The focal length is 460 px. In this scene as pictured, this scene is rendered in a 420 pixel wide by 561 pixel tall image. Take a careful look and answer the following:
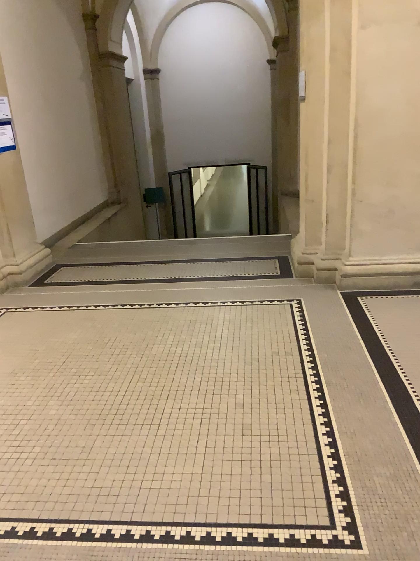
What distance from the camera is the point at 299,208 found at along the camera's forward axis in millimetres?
4508

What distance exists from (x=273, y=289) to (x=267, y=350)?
1122mm

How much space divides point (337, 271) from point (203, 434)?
2.30 meters

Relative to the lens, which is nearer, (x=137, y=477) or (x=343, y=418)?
(x=137, y=477)

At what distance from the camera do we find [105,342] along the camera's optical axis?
3.44 metres

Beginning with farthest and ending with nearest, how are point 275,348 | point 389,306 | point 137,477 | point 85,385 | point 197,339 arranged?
1. point 389,306
2. point 197,339
3. point 275,348
4. point 85,385
5. point 137,477

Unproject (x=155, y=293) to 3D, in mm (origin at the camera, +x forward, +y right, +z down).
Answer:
(4285, -496, 178)

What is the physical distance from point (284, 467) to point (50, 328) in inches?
91.5

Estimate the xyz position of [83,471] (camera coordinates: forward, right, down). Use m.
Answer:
(2.18, -0.59, 0.92)

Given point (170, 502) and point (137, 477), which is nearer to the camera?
point (170, 502)

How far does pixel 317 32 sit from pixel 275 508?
3519mm

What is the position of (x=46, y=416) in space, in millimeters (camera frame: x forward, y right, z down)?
(2607, -915, 795)

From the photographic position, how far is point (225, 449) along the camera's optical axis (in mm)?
2260

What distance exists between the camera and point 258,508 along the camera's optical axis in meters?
1.91

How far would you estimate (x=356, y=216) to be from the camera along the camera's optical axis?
3951mm

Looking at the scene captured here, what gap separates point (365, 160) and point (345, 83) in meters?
0.62

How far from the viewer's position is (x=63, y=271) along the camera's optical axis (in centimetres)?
499

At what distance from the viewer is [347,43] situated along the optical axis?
11.6 feet

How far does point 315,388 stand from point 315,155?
2297mm

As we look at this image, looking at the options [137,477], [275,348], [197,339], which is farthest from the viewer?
[197,339]

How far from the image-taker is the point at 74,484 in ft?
6.91

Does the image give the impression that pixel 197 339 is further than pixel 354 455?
Yes

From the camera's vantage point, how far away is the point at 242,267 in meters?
4.75
